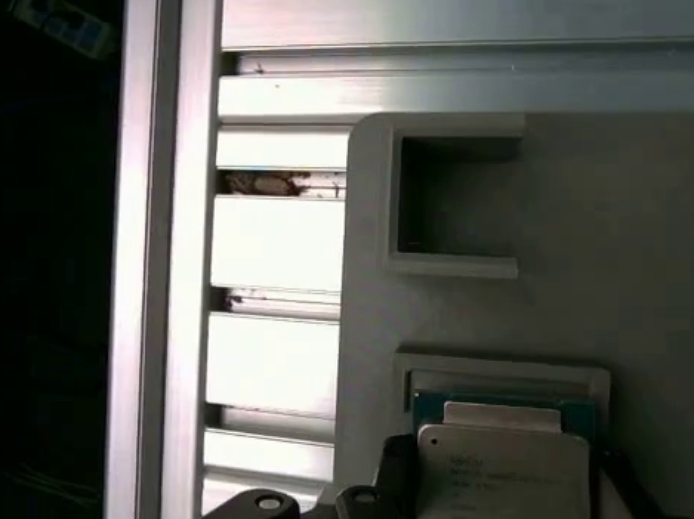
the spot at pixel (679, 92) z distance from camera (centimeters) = 17.2
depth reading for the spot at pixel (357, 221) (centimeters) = 18.3
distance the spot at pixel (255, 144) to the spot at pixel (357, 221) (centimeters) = 4.5
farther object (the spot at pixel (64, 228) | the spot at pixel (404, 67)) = spot at pixel (64, 228)
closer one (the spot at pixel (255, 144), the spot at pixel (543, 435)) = spot at pixel (543, 435)
